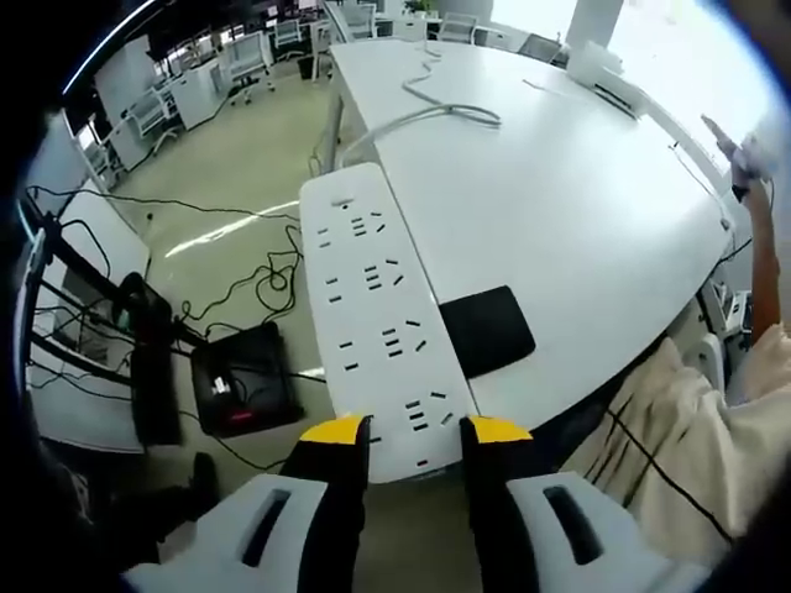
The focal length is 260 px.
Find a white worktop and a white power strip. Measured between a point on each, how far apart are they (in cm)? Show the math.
White worktop: pixel (580, 236), depth ≈ 20.6 cm
White power strip: pixel (378, 324), depth ≈ 14.6 cm
Offset across the image ≈ 19.5 cm
Depth offset = 20.6 - 14.6 = 6.0 cm
Total distance = √(offset across the image² + depth offset²) = √(19.5² + 6.0²) = 20.4 cm
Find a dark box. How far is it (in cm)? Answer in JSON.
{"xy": [244, 387], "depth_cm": 73.4}
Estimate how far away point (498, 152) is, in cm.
25.2
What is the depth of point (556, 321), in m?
0.17
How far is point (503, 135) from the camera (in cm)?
27.5
